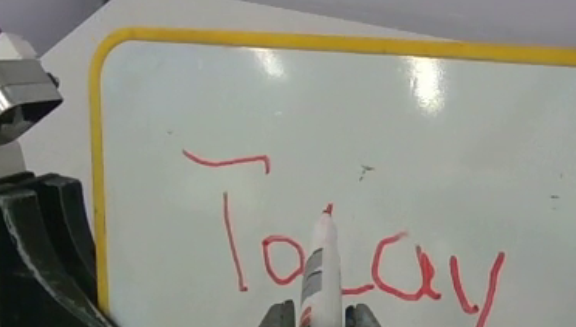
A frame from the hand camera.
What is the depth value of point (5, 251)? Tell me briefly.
Maybe 318 millimetres.

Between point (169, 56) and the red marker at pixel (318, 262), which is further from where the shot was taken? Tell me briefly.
Point (169, 56), I'd say.

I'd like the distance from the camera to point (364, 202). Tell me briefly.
Approximately 261 millimetres.

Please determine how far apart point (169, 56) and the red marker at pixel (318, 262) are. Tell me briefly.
Roughly 148 millimetres.

